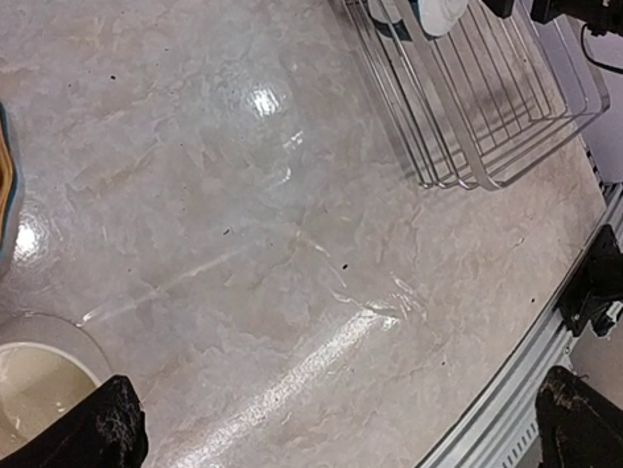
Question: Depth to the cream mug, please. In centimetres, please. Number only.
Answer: 25.9

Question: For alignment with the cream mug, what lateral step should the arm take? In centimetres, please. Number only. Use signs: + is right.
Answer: -20.3

